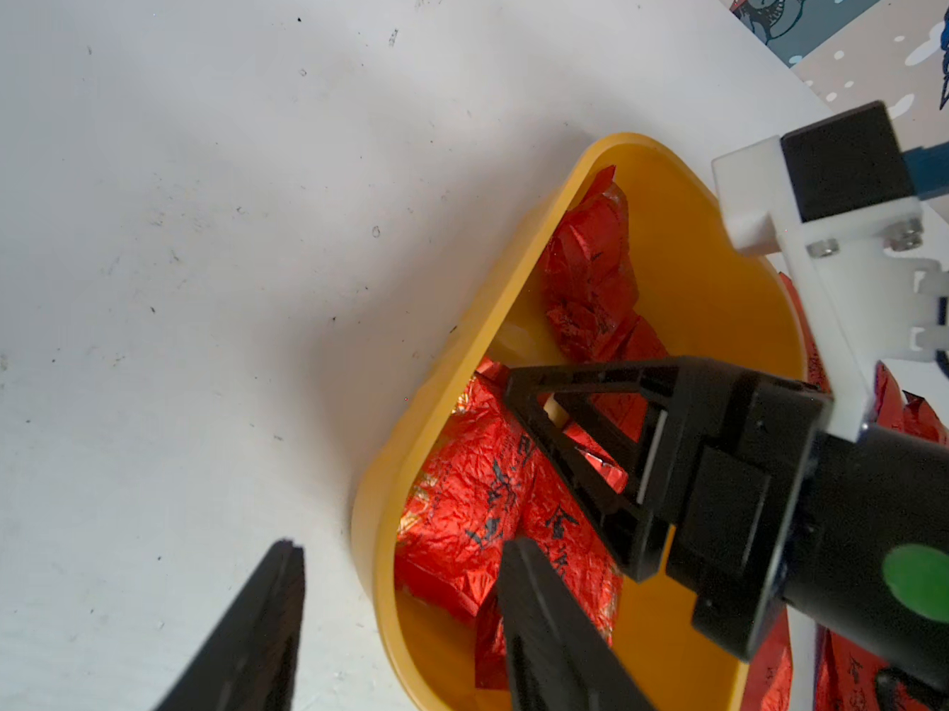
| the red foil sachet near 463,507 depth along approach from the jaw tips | 7 centimeters |
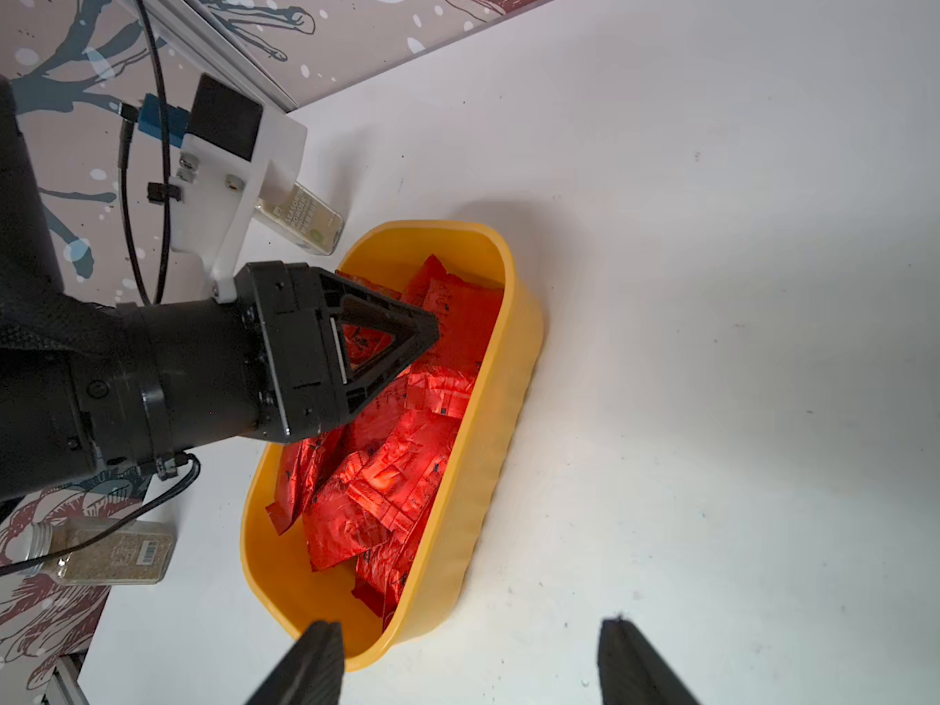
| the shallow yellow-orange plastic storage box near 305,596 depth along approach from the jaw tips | 14 centimeters |
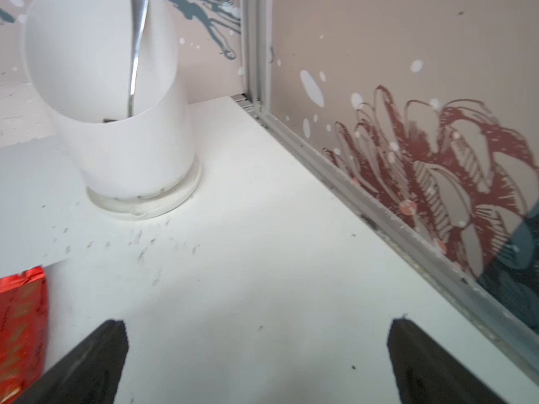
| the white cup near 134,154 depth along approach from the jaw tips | 15 centimeters |
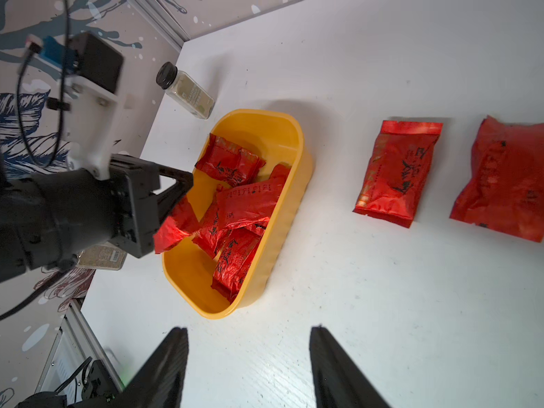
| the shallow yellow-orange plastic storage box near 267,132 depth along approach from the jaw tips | 28 centimeters |
